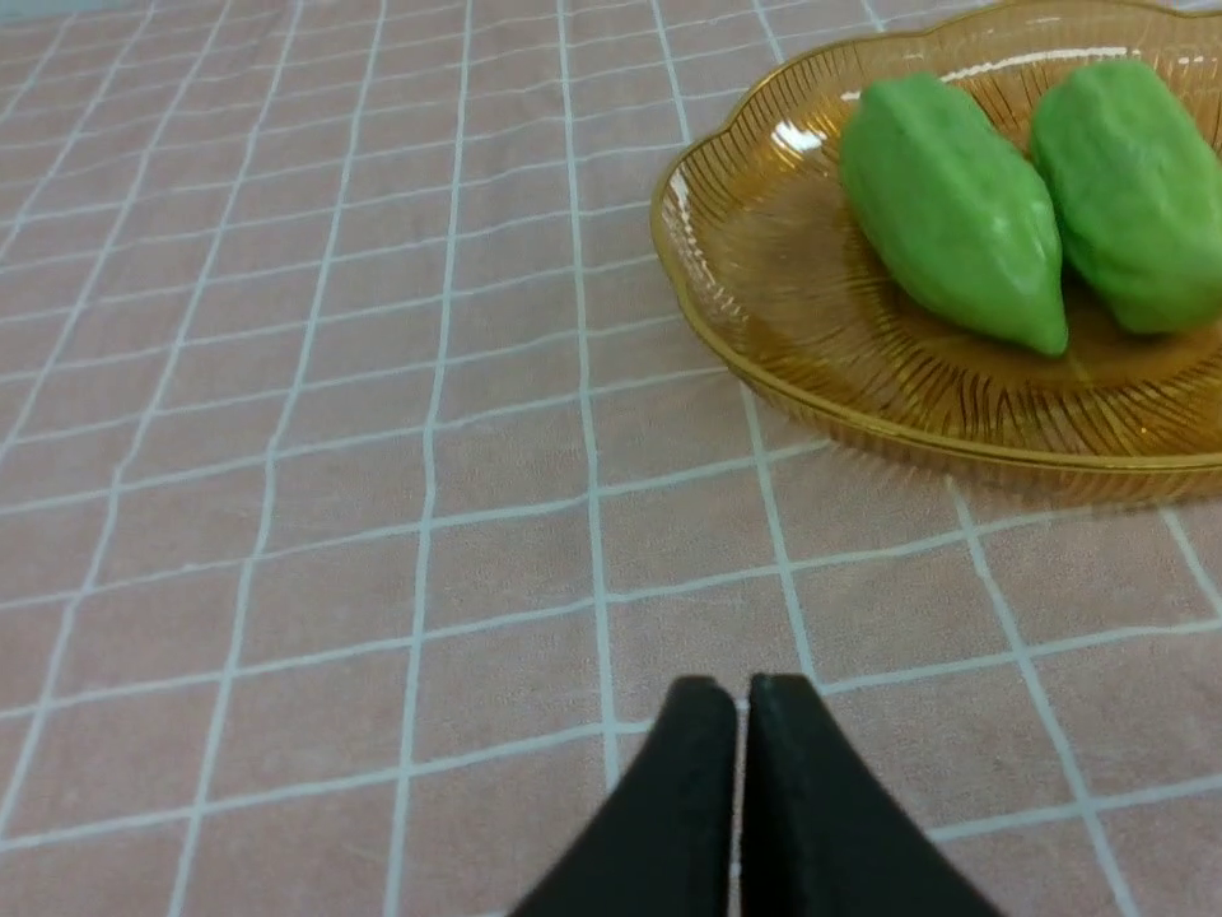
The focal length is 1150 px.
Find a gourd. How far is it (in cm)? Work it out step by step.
Position in the image: (942, 186)
Endpoints: (895, 279), (1029, 165)
Size in the image = √((1029 - 895)² + (279 - 165)²) = 176 px
Real size ≈ 4.6 cm
Depth = focal length × real size / size in the image = 1150 × 4.6 / 176 = 30.1 cm
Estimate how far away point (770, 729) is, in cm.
10.2
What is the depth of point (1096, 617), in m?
0.26
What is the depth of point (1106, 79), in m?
0.33
